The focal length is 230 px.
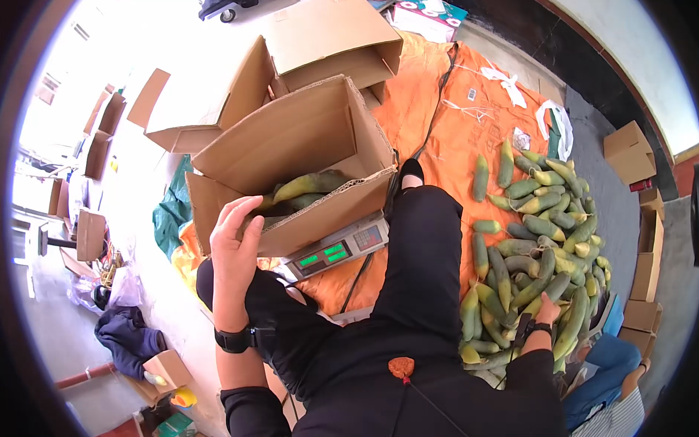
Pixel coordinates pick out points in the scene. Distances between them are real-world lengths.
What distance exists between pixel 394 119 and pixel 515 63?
100.6 cm

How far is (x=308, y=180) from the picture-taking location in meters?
0.553

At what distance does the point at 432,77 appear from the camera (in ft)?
2.673

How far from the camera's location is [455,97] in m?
0.828

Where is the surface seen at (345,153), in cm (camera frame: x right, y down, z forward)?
(-1.3, -18.8, 64.6)

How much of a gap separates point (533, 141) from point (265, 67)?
117.0 centimetres

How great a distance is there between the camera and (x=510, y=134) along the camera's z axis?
0.781m

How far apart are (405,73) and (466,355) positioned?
1.115 meters

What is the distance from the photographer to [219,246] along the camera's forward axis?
241mm

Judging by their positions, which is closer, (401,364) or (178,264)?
(401,364)

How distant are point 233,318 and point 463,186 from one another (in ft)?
2.649

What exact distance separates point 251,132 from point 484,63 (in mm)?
1215

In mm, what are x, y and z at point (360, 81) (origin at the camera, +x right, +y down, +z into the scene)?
(31, -454, 662)

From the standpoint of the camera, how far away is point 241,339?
0.262 meters

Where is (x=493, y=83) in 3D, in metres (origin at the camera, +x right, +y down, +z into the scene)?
(0.703, -0.671, 0.823)

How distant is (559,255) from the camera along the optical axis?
0.518 meters

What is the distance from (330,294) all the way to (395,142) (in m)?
0.586

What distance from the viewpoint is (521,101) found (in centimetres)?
78.5

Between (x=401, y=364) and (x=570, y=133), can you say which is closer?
(x=401, y=364)

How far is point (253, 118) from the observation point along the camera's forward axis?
1.150 feet
